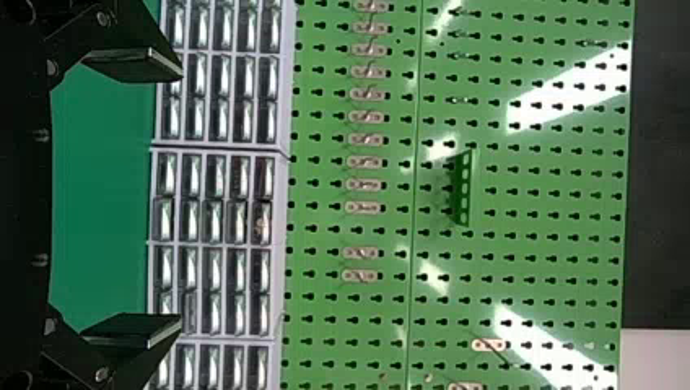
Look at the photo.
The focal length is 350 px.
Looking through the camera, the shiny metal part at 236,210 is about 0.597 m away.
